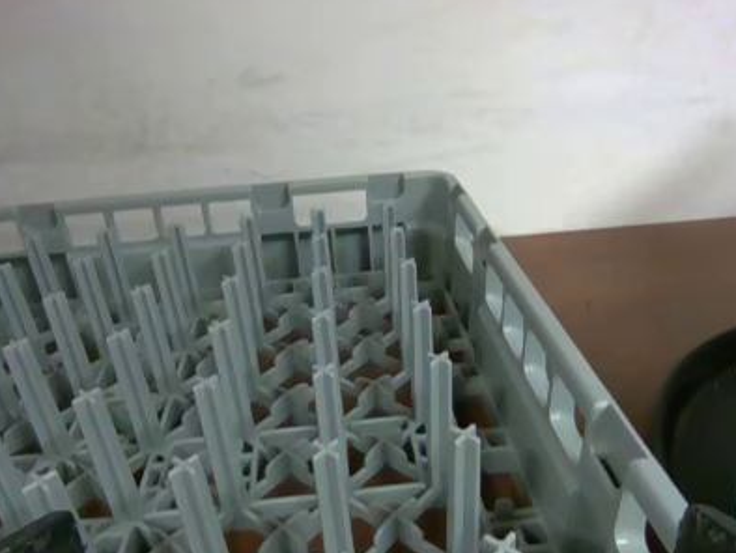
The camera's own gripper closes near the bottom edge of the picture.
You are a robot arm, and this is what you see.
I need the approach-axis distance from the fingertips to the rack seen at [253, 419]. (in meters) 0.245
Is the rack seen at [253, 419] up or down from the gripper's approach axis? down
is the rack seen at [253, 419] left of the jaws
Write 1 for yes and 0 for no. 1
